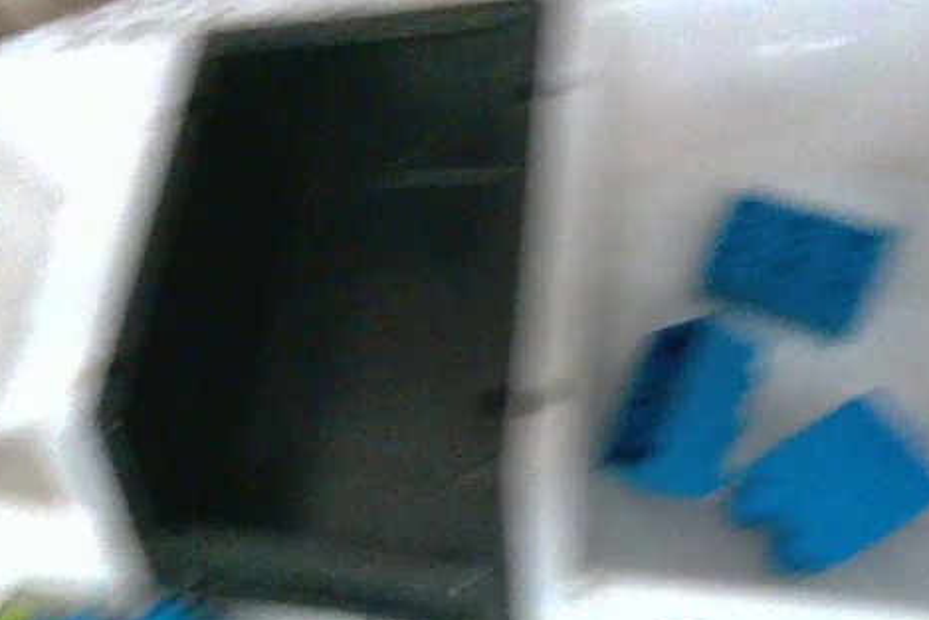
Operator: Compared with the blue brick seen at (783,260), is the black tray seen at (304,409) the object that calls for a wider grip from the robot hand?
Robot: yes
Operator: If a lidar swept both from the same distance, which of the black tray seen at (304,409) or the blue brick seen at (783,260) would it hit with more beams?
Robot: the black tray
Operator: Someone directly in front of the camera, looking back at it, wants to face the black tray seen at (304,409). Should they turn right or left?
Robot: right
Operator: To slide the black tray seen at (304,409) away from the centre of the photo, which side of it should you push on, left or right?
Robot: right
